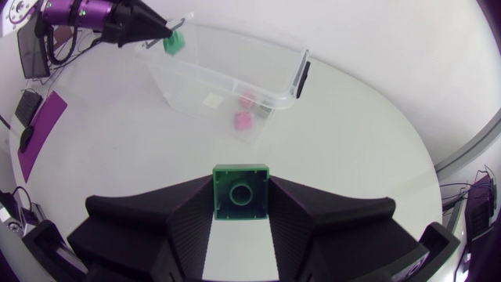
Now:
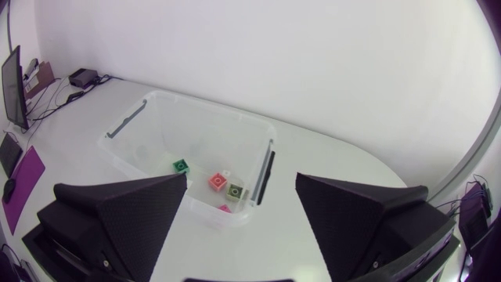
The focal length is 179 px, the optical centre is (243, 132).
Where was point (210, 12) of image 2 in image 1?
out of view
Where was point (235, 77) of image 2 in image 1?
[266, 12]
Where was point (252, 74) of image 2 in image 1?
[283, 10]
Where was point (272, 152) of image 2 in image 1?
[307, 61]
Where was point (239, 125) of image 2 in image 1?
[275, 39]
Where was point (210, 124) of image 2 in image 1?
[247, 38]
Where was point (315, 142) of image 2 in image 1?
[342, 79]
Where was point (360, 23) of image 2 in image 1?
out of view
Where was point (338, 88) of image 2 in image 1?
[365, 31]
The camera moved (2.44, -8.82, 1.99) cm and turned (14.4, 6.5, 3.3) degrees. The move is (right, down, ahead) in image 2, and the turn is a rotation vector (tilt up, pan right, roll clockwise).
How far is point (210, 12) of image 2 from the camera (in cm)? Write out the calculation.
In image 1: out of view, so can't triangulate
Estimated depth: about 43.6 cm
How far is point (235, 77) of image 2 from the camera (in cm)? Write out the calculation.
In image 1: (266, 12)
Lens distortion: too large to triangulate
Estimated depth: about 56.9 cm
